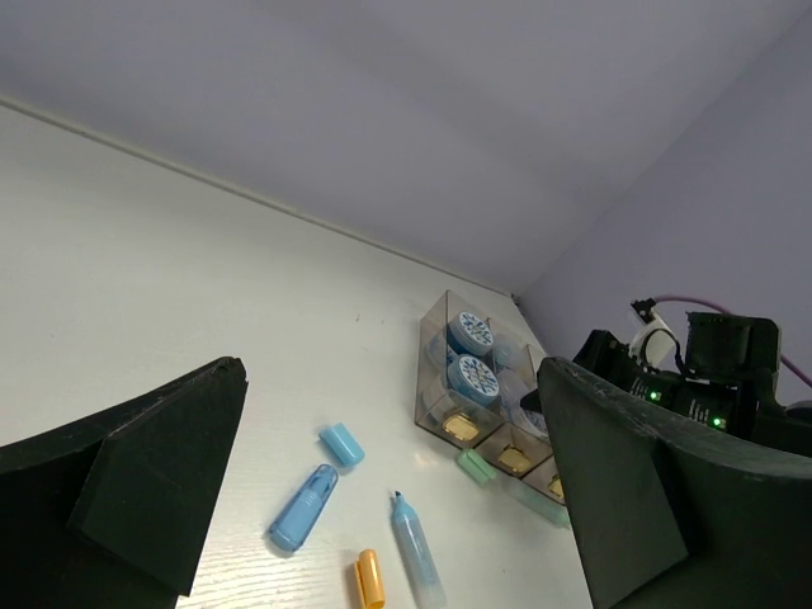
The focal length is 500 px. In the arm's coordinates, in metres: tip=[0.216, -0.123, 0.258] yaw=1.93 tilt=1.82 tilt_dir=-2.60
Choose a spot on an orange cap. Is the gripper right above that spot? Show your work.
Orange cap: at (368, 570)
Spot straight below the gripper: below the image
Offset right in the image ≈ 0.134 m
Offset up in the image ≈ 0.087 m
Image right, in the arm's axes = (cos(yaw), sin(yaw)) = (cos(1.93), sin(1.93)) = (-0.352, 0.936)
Image up, in the arm's axes = (-sin(yaw), cos(yaw)) = (-0.936, -0.352)
Move = offset right × image right + offset up × image up = 0.134 × (-0.352, 0.936) + 0.087 × (-0.936, -0.352) = (-0.129, 0.095) m
New position = tip + move = (0.216, -0.123) + (-0.129, 0.095) = (0.087, -0.028) m
Distance to move = √((-0.129)² + 0.095²) = 0.160 m
Lined up (within 0.02 m)? 0.160 ≥ 0.02, so no
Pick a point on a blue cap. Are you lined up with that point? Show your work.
Blue cap: at (336, 437)
Spot straight below the gripper: below the image
Offset right in the image ≈ 0.092 m
Offset up in the image ≈ 0.198 m
Image right, in the arm's axes = (cos(yaw), sin(yaw)) = (cos(1.93), sin(1.93)) = (-0.352, 0.936)
Image up, in the arm's axes = (-sin(yaw), cos(yaw)) = (-0.936, -0.352)
Move = offset right × image right + offset up × image up = 0.092 × (-0.352, 0.936) + 0.198 × (-0.936, -0.352) = (-0.218, 0.016) m
New position = tip + move = (0.216, -0.123) + (-0.218, 0.016) = (-0.002, -0.107) m
Distance to move = √((-0.218)² + 0.016²) = 0.219 m
Lined up (within 0.02 m)? 0.219 ≥ 0.02, so no
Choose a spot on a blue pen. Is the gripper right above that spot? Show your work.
Blue pen: at (421, 570)
Spot straight below the gripper: below the image
Offset right in the image ≈ 0.190 m
Offset up in the image ≈ 0.109 m
Image right, in the arm's axes = (cos(yaw), sin(yaw)) = (cos(1.93), sin(1.93)) = (-0.352, 0.936)
Image up, in the arm's axes = (-sin(yaw), cos(yaw)) = (-0.936, -0.352)
Move = offset right × image right + offset up × image up = 0.190 × (-0.352, 0.936) + 0.109 × (-0.936, -0.352) = (-0.169, 0.139) m
New position = tip + move = (0.216, -0.123) + (-0.169, 0.139) = (0.047, 0.016) m
Distance to move = √((-0.169)² + 0.139²) = 0.219 m
Lined up (within 0.02 m)? 0.219 ≥ 0.02, so no
